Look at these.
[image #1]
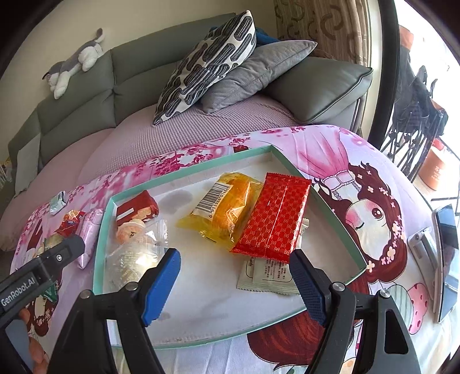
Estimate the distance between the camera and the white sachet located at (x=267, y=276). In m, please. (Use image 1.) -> 0.158 meters
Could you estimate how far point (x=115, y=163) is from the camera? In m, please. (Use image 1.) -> 0.391 meters
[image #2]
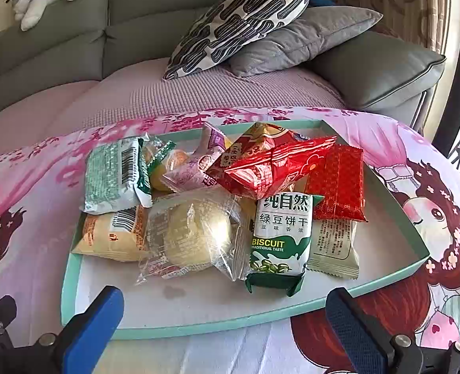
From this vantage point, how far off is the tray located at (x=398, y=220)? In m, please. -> 0.190 meters
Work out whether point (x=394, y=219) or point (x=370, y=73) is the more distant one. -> point (x=370, y=73)
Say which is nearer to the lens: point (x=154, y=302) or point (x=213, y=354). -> point (x=213, y=354)
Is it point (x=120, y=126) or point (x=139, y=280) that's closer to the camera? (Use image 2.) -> point (x=139, y=280)
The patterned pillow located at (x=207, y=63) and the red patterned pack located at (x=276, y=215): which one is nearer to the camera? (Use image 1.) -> the red patterned pack
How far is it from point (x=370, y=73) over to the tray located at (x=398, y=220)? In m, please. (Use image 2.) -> 0.392 meters
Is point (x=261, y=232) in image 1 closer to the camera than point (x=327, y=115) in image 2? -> yes
